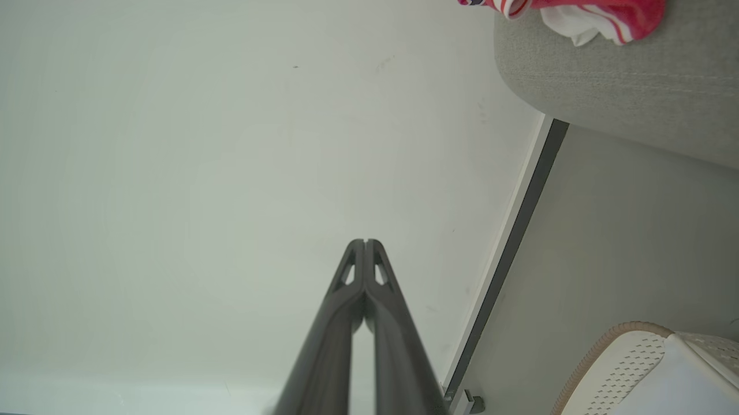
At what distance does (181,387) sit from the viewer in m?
0.97

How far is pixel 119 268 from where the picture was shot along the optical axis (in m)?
0.71

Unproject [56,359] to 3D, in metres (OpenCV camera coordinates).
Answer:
(-1.002, 0.427, 0.860)

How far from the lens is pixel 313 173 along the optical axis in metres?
0.64

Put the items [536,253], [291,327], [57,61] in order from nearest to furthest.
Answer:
[57,61] < [536,253] < [291,327]

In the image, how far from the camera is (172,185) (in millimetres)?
624

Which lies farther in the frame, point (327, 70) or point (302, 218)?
point (302, 218)

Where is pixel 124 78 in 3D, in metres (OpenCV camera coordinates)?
(-0.456, -0.284, 0.515)

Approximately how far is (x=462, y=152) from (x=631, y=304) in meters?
0.42

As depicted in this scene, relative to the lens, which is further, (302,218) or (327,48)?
(302,218)

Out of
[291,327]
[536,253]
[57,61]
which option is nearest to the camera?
[57,61]

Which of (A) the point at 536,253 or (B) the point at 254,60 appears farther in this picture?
(A) the point at 536,253

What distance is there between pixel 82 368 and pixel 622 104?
1.43 meters

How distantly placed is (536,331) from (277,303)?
2.269ft

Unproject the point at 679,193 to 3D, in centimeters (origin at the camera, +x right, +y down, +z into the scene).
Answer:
(47.4, -5.3, 40.0)

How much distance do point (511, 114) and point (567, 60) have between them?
1.403 feet

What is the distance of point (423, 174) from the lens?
654 mm

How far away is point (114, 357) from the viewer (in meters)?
0.87

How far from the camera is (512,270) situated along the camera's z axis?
0.80 meters

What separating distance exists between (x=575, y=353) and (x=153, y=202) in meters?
0.98

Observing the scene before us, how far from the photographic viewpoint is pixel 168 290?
2.500ft

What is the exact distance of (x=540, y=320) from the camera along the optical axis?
0.68 meters

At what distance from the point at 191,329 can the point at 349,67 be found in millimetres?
843
